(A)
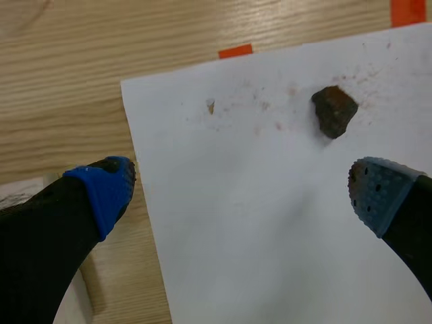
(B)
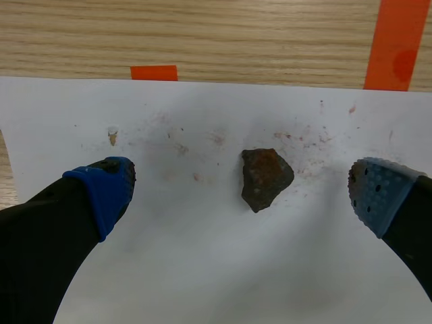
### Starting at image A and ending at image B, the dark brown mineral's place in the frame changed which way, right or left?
left

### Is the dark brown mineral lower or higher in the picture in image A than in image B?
higher

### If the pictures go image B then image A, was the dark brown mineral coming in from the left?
yes

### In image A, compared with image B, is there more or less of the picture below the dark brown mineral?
more

